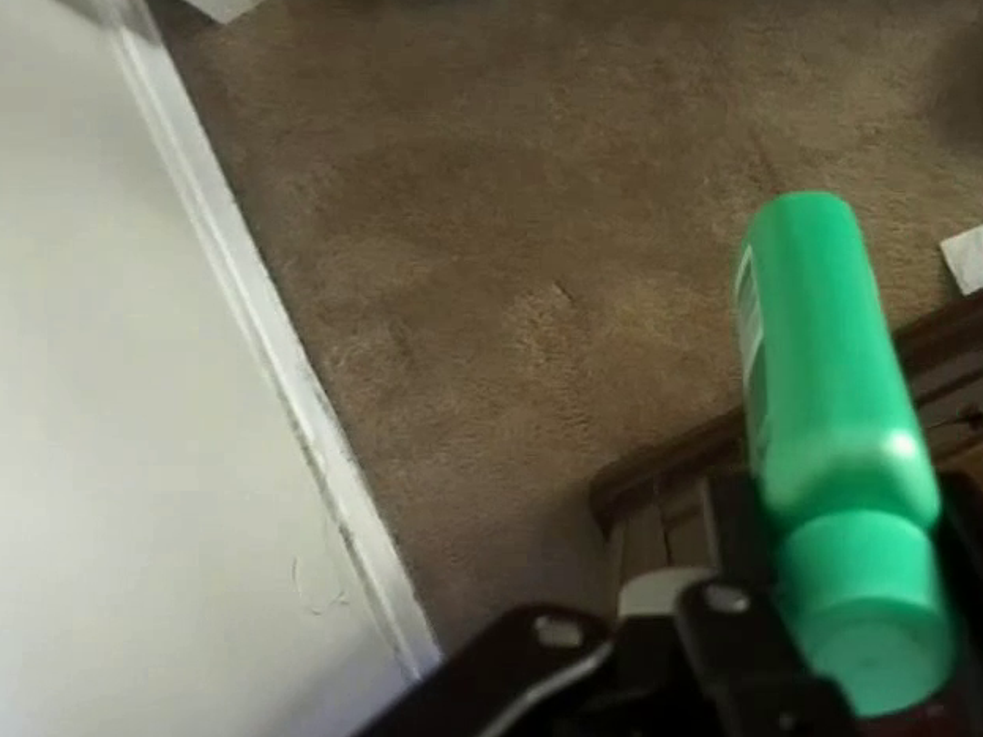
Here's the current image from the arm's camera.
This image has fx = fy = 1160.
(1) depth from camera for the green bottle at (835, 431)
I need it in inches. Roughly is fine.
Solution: 6 inches
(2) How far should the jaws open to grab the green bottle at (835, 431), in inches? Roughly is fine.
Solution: 1 inch
